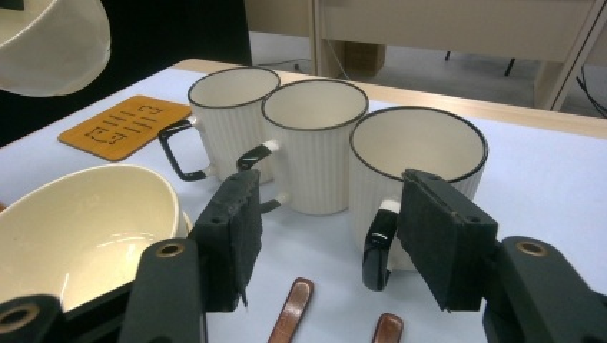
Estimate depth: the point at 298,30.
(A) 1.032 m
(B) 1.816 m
B
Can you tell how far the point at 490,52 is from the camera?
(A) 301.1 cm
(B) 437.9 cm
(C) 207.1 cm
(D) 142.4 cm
D
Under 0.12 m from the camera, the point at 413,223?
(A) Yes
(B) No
A
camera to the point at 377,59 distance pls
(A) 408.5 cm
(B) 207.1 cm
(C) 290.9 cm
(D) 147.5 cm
B
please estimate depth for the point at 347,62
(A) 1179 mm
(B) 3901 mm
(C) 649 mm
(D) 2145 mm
D
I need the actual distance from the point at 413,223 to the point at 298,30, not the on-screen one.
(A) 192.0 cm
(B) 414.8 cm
A
